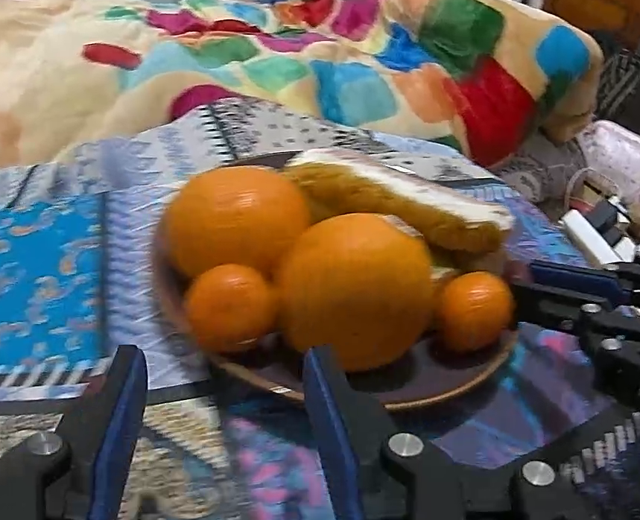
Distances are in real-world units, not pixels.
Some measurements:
How far apart, point to point, are the point at column 126, row 359 and the point at column 501, row 436? A rough figure will do.
=> 16 cm
distance from camera to the point at column 194, row 36? A rough figure will do.
=> 70 cm
Which one is closer to the lens, the point at column 126, row 359 or the point at column 441, row 331, in this image?
=> The point at column 126, row 359
Find the depth of the point at column 121, row 211. A rough figure will do.
=> 26 cm
From where this photo was taken, how far away is the point at column 96, row 398? A rough figure will do.
=> 9 cm
How far from the camera would you say the point at column 320, row 229 is? A rough figure will do.
=> 17 cm
What's the camera depth reading for the point at column 501, row 436? A rough figure will do.
=> 18 cm
How far do you reckon the point at column 194, row 36 is from the point at column 121, row 211? A rough figure will do.
=> 58 cm
